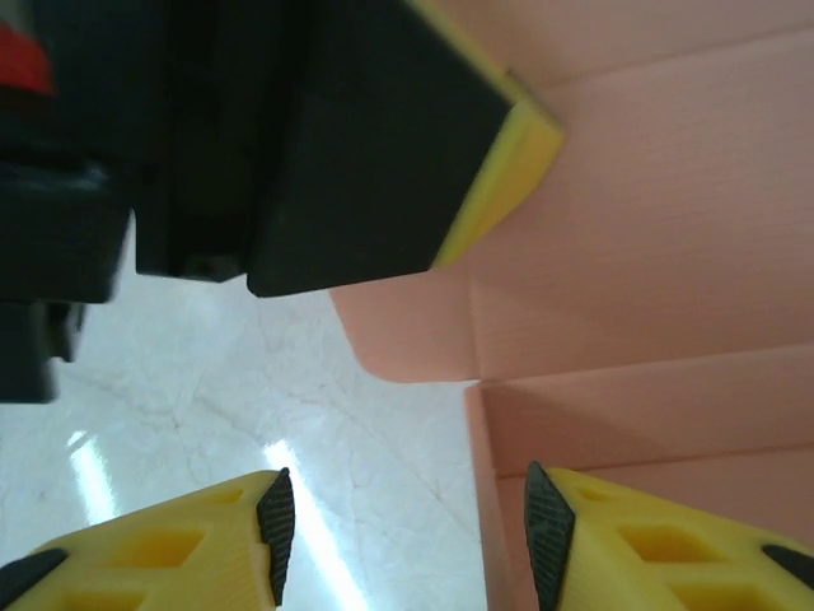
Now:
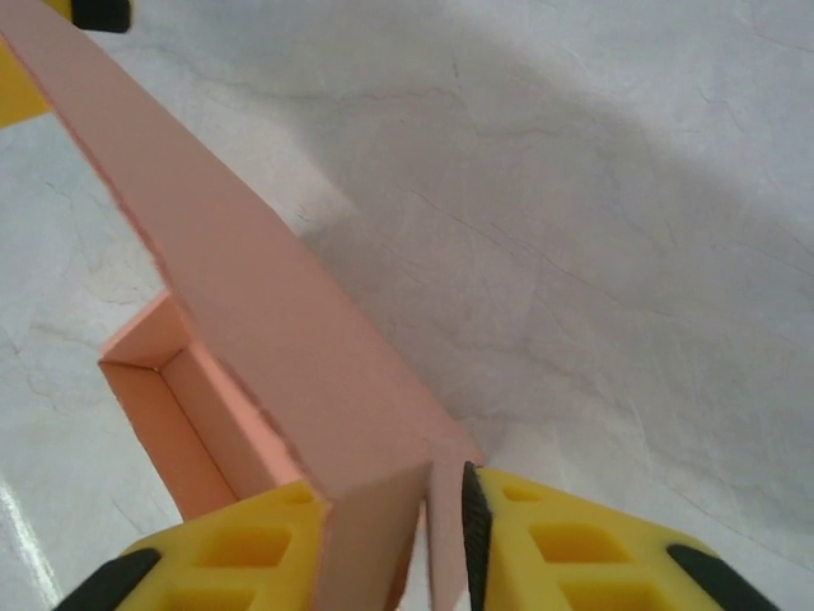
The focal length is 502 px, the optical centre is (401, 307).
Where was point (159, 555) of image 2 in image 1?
on the gripper
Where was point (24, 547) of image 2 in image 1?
out of view
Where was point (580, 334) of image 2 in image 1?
out of view
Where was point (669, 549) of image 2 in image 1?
on the gripper
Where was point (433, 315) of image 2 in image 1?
hidden
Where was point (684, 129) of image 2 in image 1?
out of view
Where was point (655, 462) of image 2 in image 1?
out of view
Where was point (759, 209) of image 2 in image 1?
out of view
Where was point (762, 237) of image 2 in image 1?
out of view
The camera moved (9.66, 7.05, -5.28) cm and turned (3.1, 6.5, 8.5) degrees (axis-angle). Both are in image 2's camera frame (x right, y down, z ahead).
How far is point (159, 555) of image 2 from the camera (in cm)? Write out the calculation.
Match in image 1: it moves with the camera, so can't triangulate
Depth by eye ≈ 6.2 cm
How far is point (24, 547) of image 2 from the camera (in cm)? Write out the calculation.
Match in image 1: out of view, so can't triangulate
Depth by eye ≈ 26.7 cm
